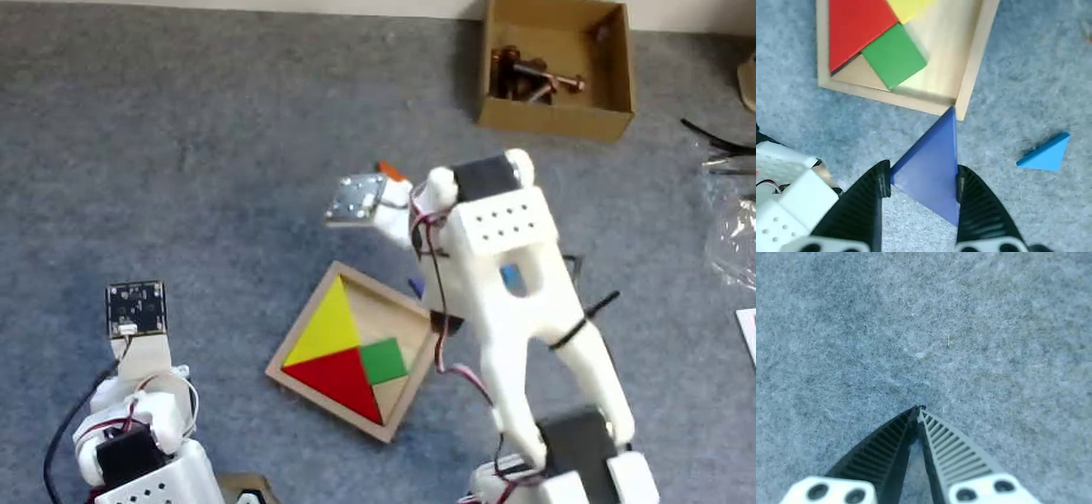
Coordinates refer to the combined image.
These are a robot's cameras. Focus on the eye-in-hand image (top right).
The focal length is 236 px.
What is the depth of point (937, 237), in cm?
27.1
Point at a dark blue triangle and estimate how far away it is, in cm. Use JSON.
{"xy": [929, 168], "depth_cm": 11.4}
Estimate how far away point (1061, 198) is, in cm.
23.0
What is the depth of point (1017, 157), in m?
0.213
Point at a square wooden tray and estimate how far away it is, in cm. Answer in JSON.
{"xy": [976, 63], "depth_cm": 17.1}
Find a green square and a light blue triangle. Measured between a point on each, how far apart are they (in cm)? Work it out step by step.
Green square: at (893, 55), depth ≈ 17.4 cm
Light blue triangle: at (1047, 153), depth ≈ 19.8 cm
Gap across the image ≈ 14.5 cm
Depth gap = 19.8 − 17.4 = 2.4 cm
Distance = √(gap across the image² + depth gap²) = √(14.5² + 2.4²) = 14.7 cm
